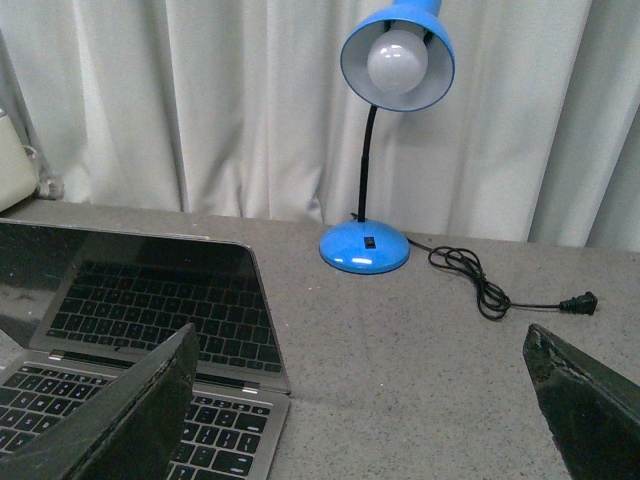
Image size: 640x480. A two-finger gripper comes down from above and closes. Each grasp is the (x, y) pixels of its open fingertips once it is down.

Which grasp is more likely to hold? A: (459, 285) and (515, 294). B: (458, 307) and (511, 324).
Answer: A

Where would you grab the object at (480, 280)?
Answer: [[467, 288], [495, 286]]

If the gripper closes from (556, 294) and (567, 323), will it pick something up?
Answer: Yes

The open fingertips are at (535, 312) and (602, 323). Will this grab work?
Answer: No

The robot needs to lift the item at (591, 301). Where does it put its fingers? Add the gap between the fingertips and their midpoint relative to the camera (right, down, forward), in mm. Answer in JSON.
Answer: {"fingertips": [[539, 304], [604, 313]], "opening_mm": 74, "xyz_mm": [314, 80, 495]}

